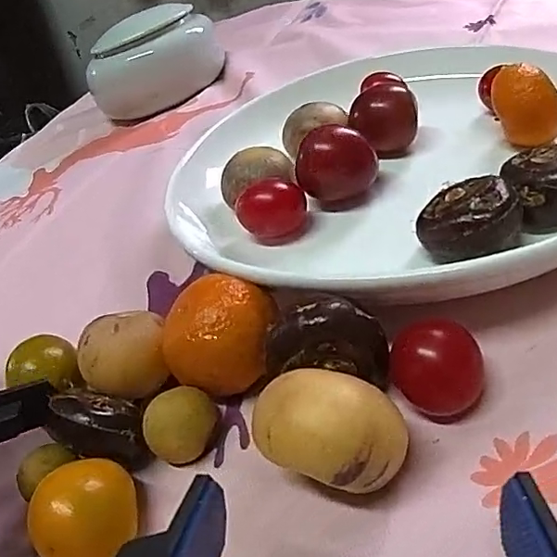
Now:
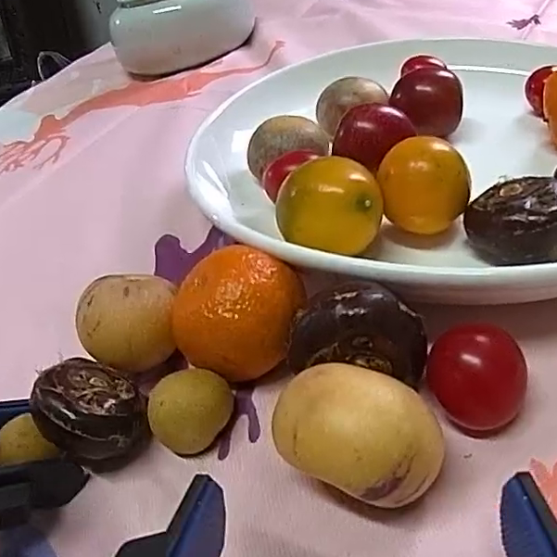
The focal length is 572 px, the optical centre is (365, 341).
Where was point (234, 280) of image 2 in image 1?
[209, 305]
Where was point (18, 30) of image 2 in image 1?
[3, 84]
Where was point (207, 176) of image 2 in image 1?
[183, 213]
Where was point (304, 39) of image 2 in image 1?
[272, 68]
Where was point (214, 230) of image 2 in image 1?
[197, 262]
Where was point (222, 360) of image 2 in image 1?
[209, 378]
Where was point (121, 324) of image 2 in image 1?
[116, 358]
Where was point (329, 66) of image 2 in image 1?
[293, 94]
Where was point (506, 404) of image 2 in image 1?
[466, 390]
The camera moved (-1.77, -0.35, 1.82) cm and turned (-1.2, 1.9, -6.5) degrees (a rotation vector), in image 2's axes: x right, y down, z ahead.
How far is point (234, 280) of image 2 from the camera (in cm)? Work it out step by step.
Match in image 1: (209, 305)
Lens distortion: small
Corrected for the turn = (209, 305) rotated by (1.2, -1.9, 6.5) degrees = (194, 274)
Shift in x = 194 - 234 = -40 px
Pixels from centre = 194 - 365 = -171 px
Depth = (focal length · move right - pixels from centre · move ahead) / shift = (572 · (-1.77) - (-171) · 1.82) / (-40) = (-1012.44 - (-311.22)) / (-40) = -701.22 / (-40) = 17.5 cm
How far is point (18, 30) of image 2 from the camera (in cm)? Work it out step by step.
Match in image 1: (3, 84)
Lens distortion: too large to triangulate
Estimated depth ≈ 108.4 cm
